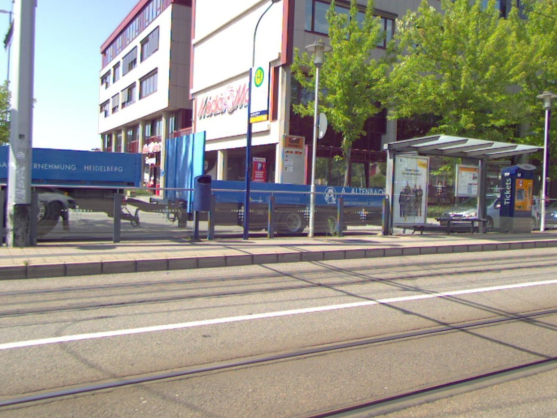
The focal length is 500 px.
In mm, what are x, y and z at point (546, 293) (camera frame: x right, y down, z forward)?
(3478, 1050, 6657)

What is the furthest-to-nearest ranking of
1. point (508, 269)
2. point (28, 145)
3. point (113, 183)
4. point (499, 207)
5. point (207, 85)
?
point (207, 85) → point (499, 207) → point (113, 183) → point (28, 145) → point (508, 269)

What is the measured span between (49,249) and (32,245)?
723mm

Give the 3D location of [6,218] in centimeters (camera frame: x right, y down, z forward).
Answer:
(-464, 15, 825)

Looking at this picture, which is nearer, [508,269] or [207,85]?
[508,269]

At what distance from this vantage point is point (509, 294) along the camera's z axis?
21.5 ft

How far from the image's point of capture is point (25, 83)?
8287 millimetres

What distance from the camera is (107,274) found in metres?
6.90

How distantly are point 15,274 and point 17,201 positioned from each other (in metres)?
2.18

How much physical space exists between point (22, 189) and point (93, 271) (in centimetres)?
251

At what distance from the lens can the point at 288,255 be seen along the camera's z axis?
28.8ft

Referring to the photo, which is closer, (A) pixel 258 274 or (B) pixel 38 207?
(A) pixel 258 274

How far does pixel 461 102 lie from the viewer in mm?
22679

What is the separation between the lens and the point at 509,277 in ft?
25.4

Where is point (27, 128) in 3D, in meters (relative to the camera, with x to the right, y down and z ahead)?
(-4.41, -1.36, 8.47)

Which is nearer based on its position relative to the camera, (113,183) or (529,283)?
(529,283)

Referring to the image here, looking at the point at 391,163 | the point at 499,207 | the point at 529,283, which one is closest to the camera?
the point at 529,283

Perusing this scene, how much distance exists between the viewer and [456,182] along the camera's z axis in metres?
14.8

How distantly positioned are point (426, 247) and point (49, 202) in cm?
787

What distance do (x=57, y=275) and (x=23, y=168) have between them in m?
2.68

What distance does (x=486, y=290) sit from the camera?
6.81 meters

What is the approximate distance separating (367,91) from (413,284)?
13.0 metres

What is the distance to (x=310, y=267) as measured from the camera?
7.95m
